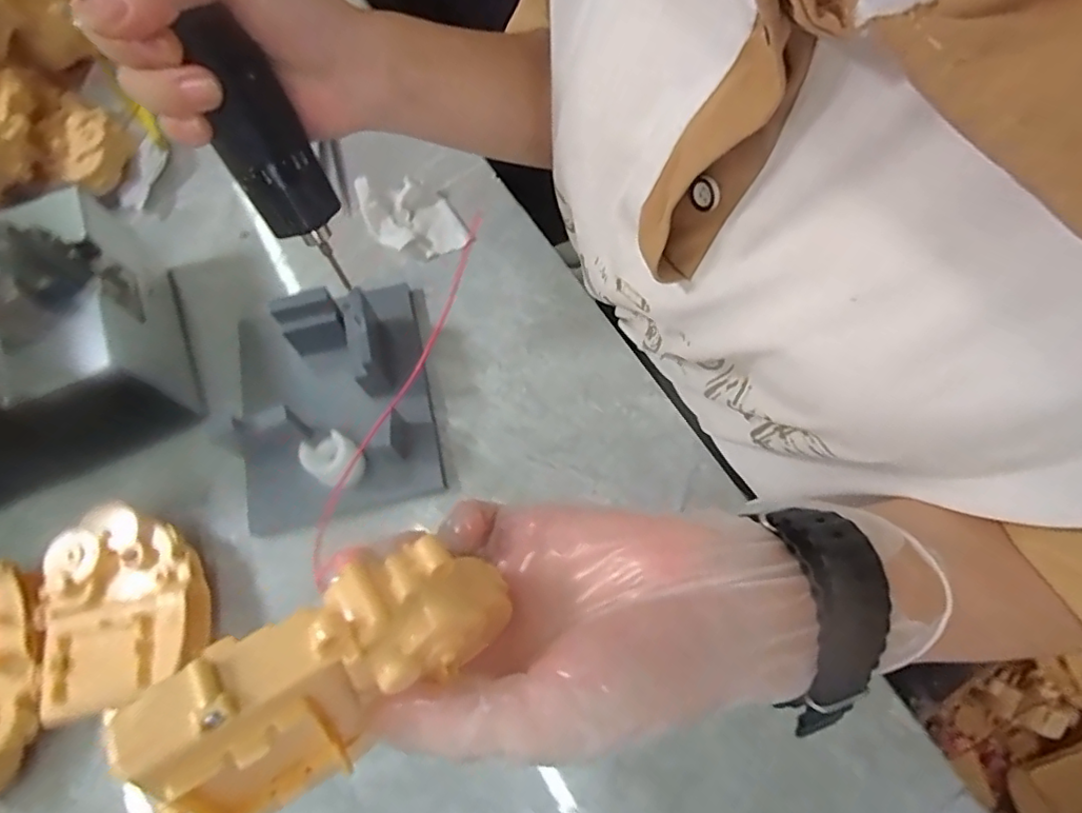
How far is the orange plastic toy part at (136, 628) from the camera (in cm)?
29.9
